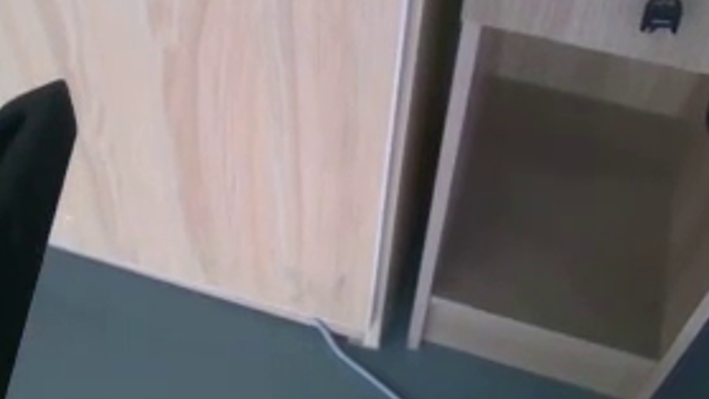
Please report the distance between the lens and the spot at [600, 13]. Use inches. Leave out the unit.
23.6
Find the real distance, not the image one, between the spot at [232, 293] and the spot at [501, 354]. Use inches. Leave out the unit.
13.5
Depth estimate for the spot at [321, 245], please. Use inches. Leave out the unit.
35.2
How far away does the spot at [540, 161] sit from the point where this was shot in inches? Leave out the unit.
43.8
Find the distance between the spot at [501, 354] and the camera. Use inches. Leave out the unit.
42.0
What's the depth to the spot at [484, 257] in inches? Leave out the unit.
40.7
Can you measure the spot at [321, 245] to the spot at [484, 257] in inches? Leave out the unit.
9.4
